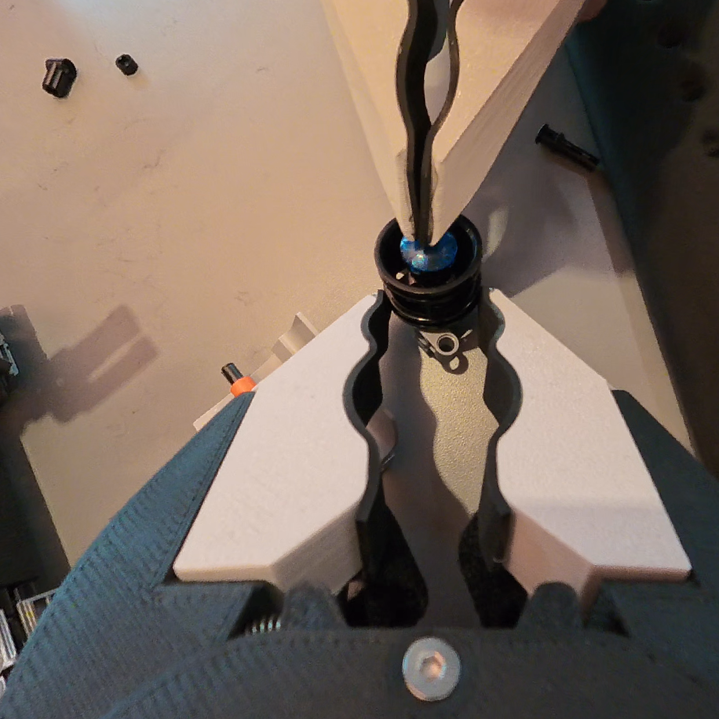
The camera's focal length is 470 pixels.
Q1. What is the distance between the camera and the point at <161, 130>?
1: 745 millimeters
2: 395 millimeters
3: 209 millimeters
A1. 3

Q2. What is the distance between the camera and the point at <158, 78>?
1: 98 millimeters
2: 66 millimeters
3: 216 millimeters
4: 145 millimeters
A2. 3

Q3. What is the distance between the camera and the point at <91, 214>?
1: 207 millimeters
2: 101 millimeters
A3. 1

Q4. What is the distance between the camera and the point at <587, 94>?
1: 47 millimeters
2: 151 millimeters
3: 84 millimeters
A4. 2

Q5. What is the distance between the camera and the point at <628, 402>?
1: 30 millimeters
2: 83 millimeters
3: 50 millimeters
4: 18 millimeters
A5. 2

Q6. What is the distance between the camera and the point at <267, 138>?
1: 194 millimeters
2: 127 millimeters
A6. 1

